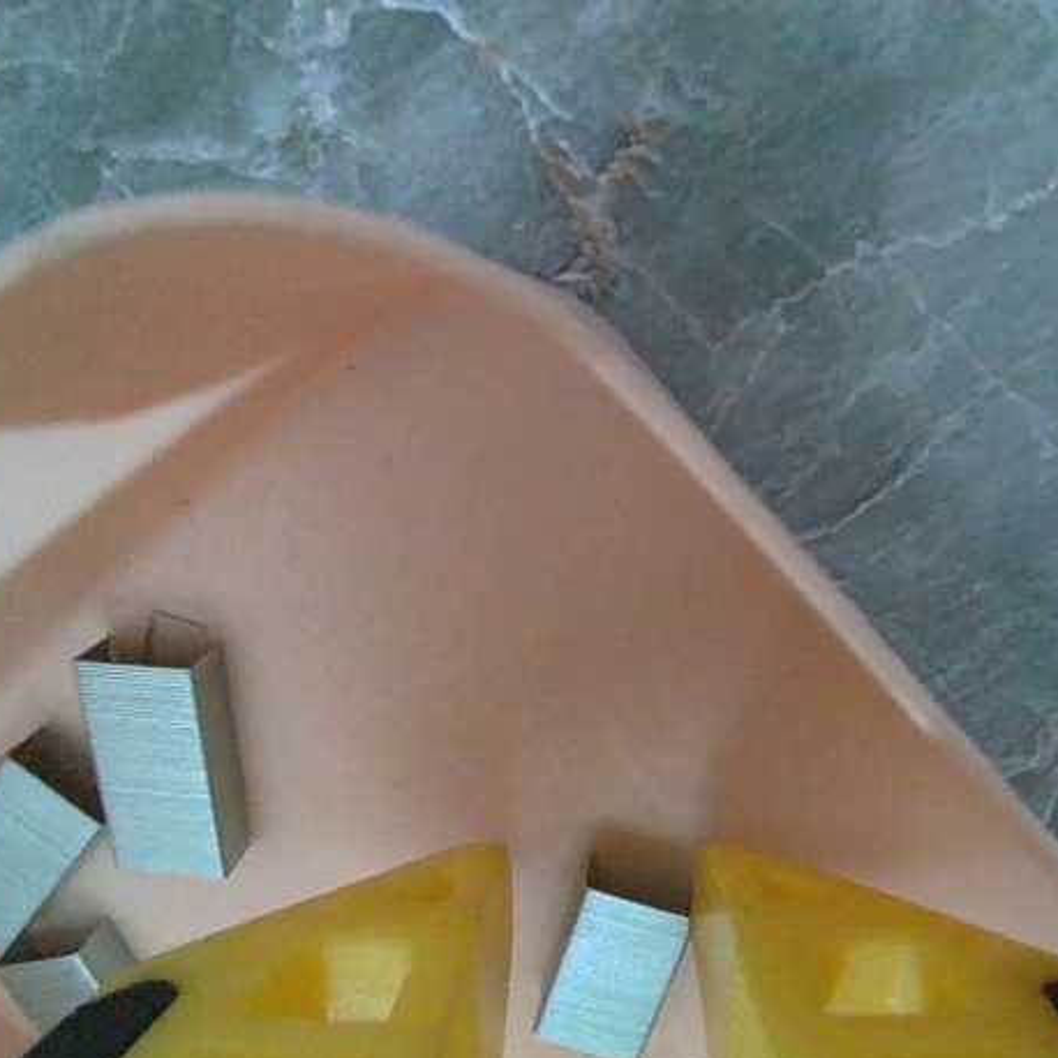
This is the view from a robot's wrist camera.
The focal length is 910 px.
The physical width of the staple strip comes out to 1.2 cm.
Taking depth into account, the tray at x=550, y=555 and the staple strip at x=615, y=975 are 4.7 cm apart.
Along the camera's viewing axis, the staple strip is 9.7 cm out.
